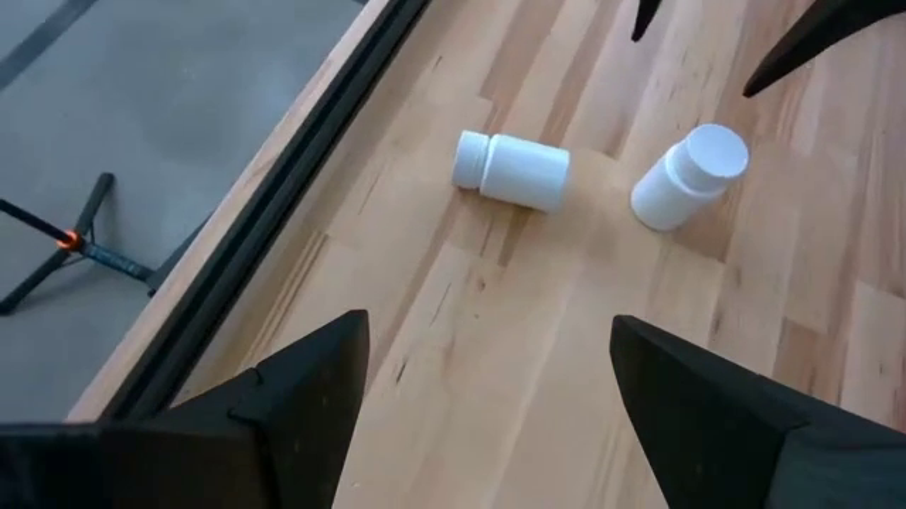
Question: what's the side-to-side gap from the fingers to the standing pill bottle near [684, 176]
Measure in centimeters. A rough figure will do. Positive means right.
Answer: 12

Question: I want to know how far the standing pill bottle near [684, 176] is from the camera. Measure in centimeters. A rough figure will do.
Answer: 26

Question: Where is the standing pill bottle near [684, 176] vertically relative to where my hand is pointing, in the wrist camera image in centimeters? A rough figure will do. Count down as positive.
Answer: -1

